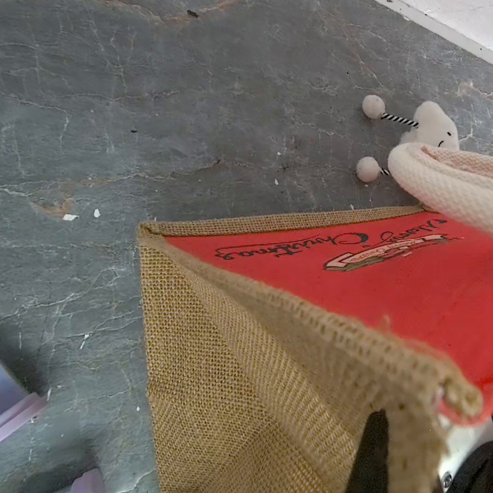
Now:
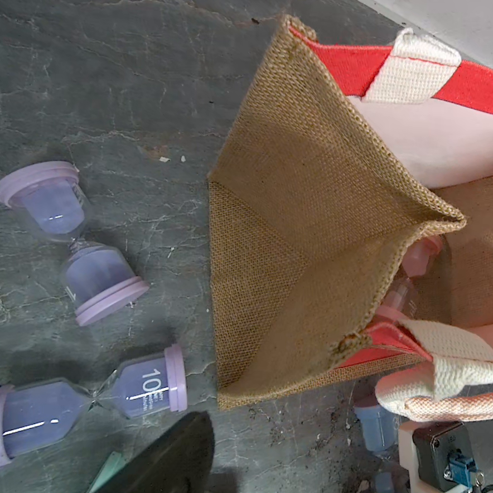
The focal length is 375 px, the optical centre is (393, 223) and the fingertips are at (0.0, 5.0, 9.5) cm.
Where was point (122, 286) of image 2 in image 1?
[6, 418]
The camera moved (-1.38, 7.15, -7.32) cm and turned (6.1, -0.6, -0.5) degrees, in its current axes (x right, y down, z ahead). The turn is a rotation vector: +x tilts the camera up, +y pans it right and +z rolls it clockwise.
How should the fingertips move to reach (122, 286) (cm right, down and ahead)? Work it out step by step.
Same point in image 1: (6, 418)
Lens distortion: small
Without the rotation = (6, 418) rotated by (-6.1, 0.6, 0.5) degrees = (-12, 466)
Shift in y = 466 − 286 = 180 px
Pixels from centre = 466 − 223 = 243 px
Depth = (focal length × move down − pixels from centre × move ahead) ÷ shift = (375 × 7.15 − 243 × (-7.32)) ÷ 180 = (2681.25 − (-1778.76)) ÷ 180 = 4460.01 ÷ 180 = 24.8 cm
Right of the camera ≈ -18.0 cm
Down from the camera ≈ 3.9 cm
From the fingertips = (right, down, depth) − fingertips = (-18.0, 3.9, 24.8) − (0.0, 5.0, 9.5) = (-18.0, -1.1, 15.3) cm
Between the fingers? no
